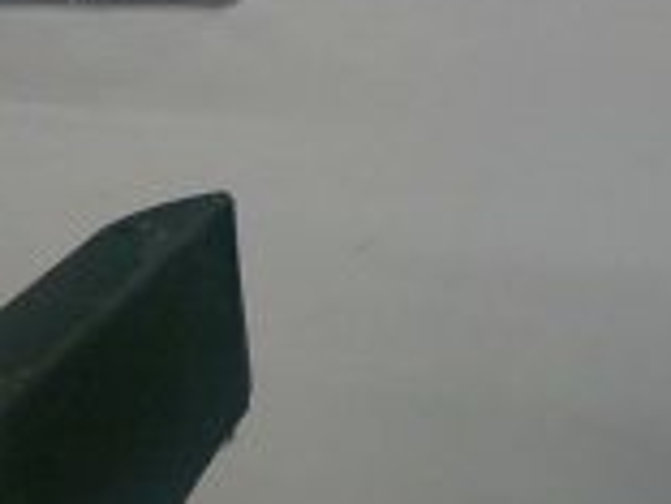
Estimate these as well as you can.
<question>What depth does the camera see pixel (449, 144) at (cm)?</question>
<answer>The depth is 20.6 cm.</answer>
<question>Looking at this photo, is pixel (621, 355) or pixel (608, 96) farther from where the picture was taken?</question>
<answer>Pixel (608, 96) is the farther one.</answer>
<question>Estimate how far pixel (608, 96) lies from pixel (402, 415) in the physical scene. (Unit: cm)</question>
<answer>About 8.2 cm.</answer>
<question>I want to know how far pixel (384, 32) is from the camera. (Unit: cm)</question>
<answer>It's roughly 23.3 cm from the lens.</answer>
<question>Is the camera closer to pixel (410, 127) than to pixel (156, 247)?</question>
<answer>no</answer>
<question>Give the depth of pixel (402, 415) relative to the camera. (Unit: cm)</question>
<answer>The camera is 17.3 cm from pixel (402, 415).</answer>
